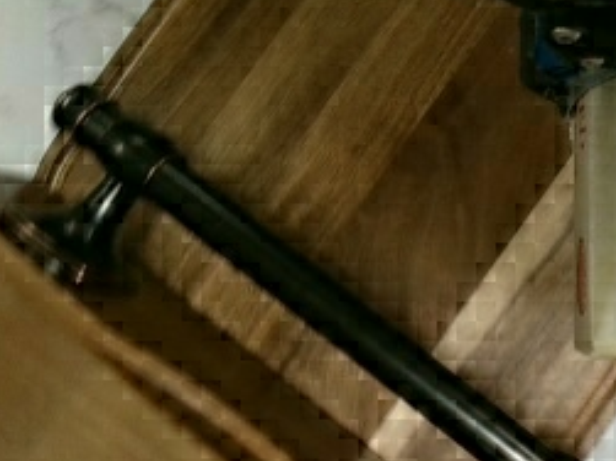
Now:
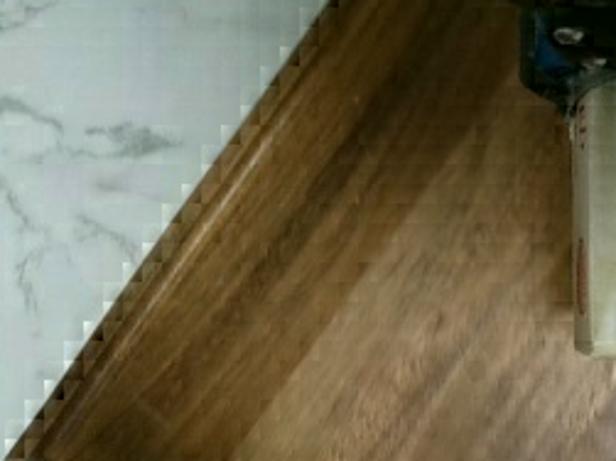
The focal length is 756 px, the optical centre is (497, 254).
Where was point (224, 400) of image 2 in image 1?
[198, 105]
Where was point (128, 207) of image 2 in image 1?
out of view
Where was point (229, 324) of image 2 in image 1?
[199, 57]
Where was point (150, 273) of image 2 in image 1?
[145, 28]
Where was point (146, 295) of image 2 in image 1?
[142, 42]
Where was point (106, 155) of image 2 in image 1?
out of view
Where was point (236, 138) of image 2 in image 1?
out of view
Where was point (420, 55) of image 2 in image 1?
out of view
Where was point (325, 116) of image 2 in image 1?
out of view
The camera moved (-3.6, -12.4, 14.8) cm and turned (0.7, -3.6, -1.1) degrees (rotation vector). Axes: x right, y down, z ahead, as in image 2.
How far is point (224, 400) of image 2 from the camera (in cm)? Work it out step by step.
Same point in image 1: (198, 105)
Lens distortion: small
Corrected for the turn = (198, 105) rotated by (-0.7, 3.6, 1.1) degrees = (255, 113)
Shift in y = 113 - 400 = -287 px
Pixels from centre = 113 - 254 = -141 px
Depth = (focal length * move down - pixels from centre * move ahead) / shift = (756 * (-12.4) - (-141) * 14.8) / (-287) = (-9374.4 - (-2086.8)) / (-287) = -7287.6 / (-287) = 25.4 cm
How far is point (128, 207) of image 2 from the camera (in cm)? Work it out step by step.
Same point in image 1: out of view, so can't triangulate
Estimated depth ~ 28.6 cm
